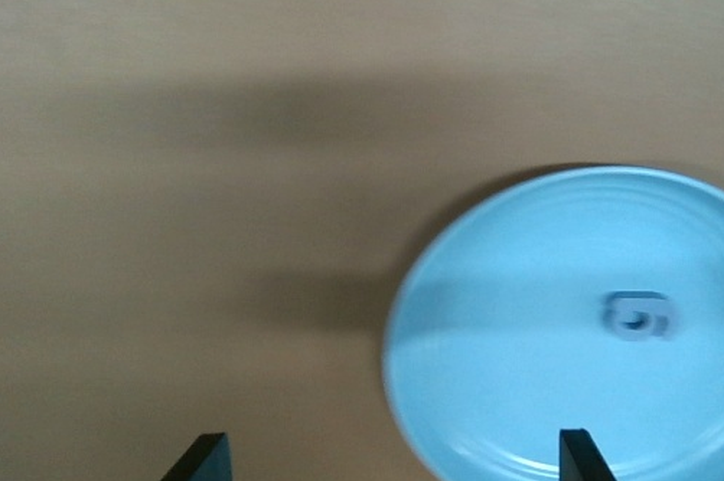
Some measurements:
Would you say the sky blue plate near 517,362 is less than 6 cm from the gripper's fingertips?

Nope

